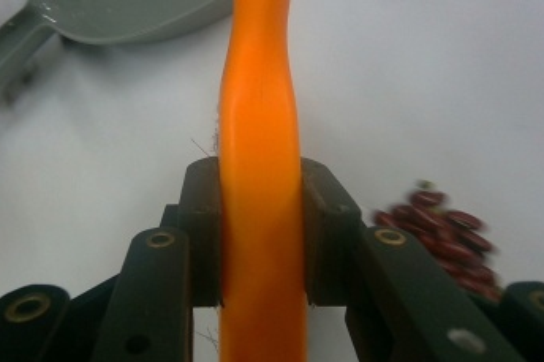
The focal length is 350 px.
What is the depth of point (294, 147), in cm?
9.4
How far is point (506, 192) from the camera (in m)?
0.16
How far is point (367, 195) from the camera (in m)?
0.17
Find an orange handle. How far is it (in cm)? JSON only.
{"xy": [263, 315], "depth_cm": 8.8}
